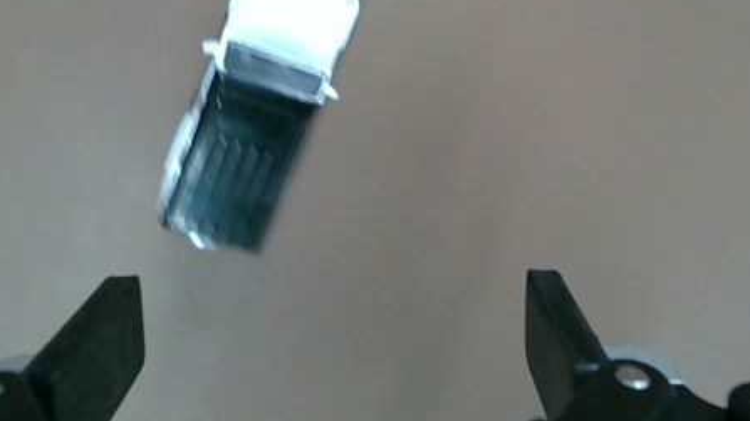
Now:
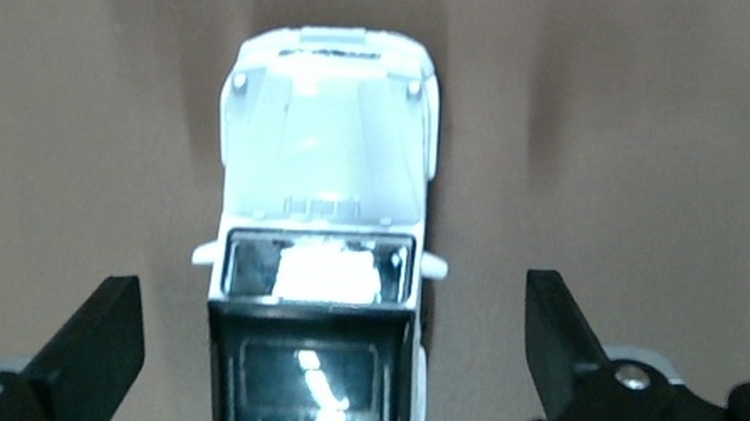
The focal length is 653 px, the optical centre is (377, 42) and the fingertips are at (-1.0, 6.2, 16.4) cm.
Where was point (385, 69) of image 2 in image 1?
out of view
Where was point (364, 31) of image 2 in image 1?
out of view
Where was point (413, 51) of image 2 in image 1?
out of view
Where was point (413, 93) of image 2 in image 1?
out of view
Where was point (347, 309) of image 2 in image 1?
[285, 95]
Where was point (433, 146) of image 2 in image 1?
[348, 35]
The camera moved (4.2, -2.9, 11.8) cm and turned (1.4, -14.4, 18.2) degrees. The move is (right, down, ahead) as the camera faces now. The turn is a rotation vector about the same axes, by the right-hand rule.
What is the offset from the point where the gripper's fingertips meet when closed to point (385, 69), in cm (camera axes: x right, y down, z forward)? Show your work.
Match in image 1: out of view, so can't triangulate
Depth by eye: about 14.5 cm
Right of the camera = (x - centre x) * depth / focal length = (385 - 377) * 14.5 / 653 = 0.2 cm
Down from the camera = (y - centre y) * depth / focal length = (69 - 42) * 14.5 / 653 = 0.6 cm
From the fingertips = (right, down, depth) - fingertips = (0.2, 0.6, 14.5) - (-1.0, 6.2, 16.4) = (1.2, -5.6, -1.9) cm
If I closed now, would that point be between the fingertips? no
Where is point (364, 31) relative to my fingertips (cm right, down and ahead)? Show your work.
Match in image 1: out of view, so can't triangulate
Depth by eye: about 15.6 cm
Right of the camera = (x - centre x) * depth / focal length = (364 - 377) * 15.6 / 653 = -0.3 cm
Down from the camera = (y - centre y) * depth / focal length = (31 - 42) * 15.6 / 653 = -0.3 cm
From the fingertips = (right, down, depth) - fingertips = (-0.3, -0.3, 15.6) - (-1.0, 6.2, 16.4) = (0.7, -6.5, -0.8) cm
If I closed now, would that point be between the fingertips? no
